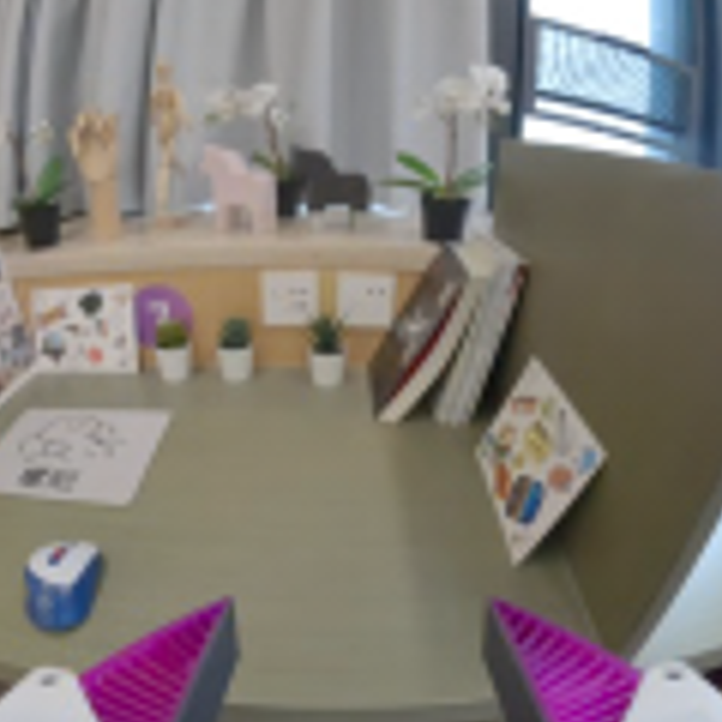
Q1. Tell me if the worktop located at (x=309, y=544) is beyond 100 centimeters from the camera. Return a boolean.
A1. false

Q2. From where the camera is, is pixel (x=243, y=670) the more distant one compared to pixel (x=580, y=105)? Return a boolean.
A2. false

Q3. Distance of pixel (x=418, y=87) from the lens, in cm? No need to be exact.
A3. 103 centimeters

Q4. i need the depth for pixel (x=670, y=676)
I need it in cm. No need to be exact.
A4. 8 centimeters

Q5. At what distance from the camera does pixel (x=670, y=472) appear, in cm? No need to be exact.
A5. 33 centimeters

